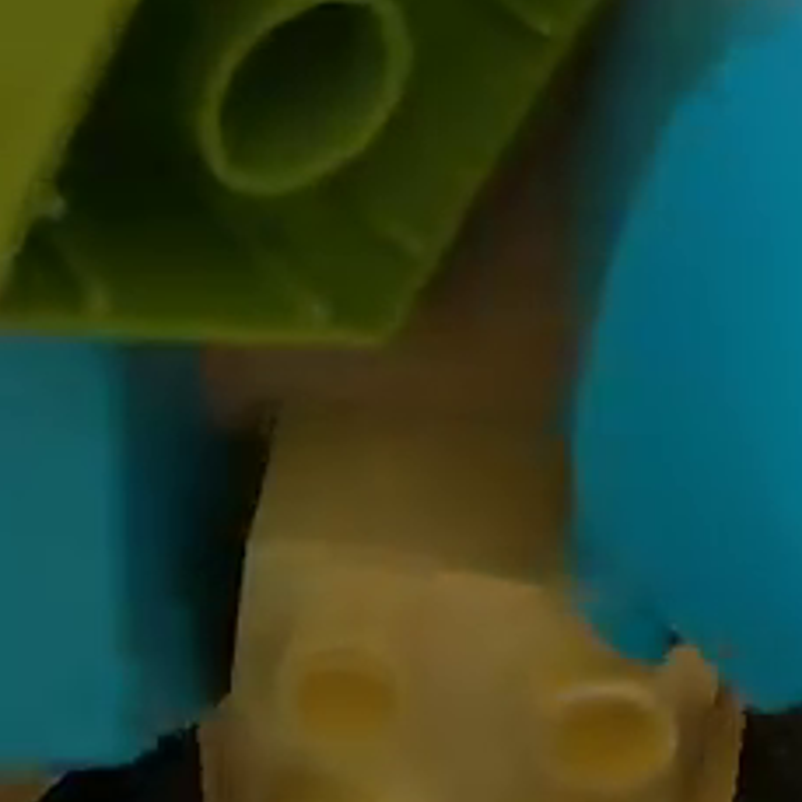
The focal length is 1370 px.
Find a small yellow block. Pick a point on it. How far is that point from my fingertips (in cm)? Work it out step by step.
Where the fingertips would meet: at (474, 775), depth ~ 9.5 cm
Small yellow block: at (450, 775), depth ~ 8.9 cm
Ahead = object depth - fingertip depth = 8.9 - 9.5 = -0.6 cm
Right of the fingertips ~ -0.2 cm
Down from the fingertips ~ -0.2 cm
Distance = sqrt(ahead**2 + right**2 + down**2) = sqrt((-0.6)**2 + (-0.2)**2 + (-0.2)**2) = 0.7 cm
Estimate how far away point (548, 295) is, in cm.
10.1
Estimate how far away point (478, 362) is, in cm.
10.3
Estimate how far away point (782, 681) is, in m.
0.074
